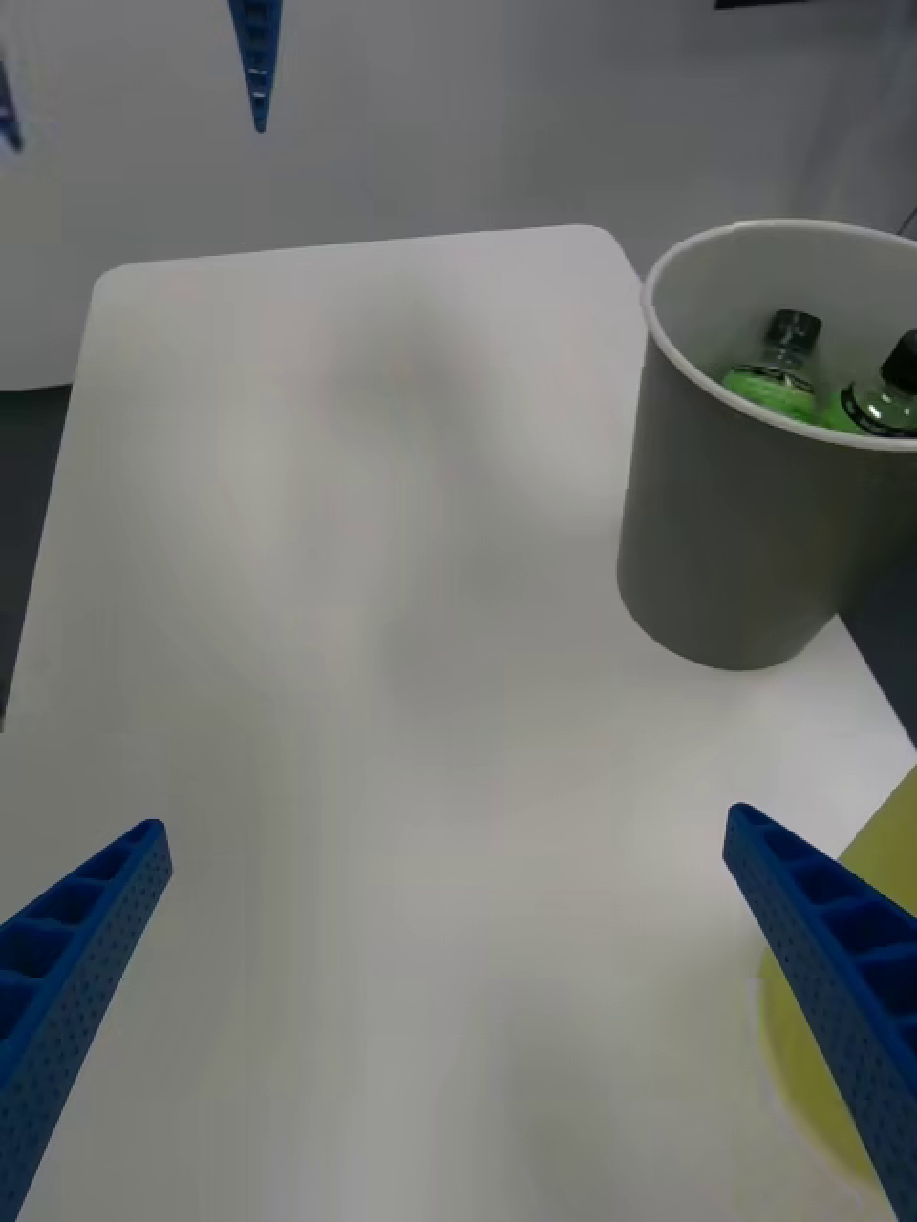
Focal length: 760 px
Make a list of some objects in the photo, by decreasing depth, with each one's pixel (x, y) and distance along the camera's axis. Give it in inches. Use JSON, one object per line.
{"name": "green bottle", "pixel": [780, 379], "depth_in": 18.6}
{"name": "gray bucket", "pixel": [747, 527], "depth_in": 16.1}
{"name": "yellow plate", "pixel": [883, 854], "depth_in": 11.1}

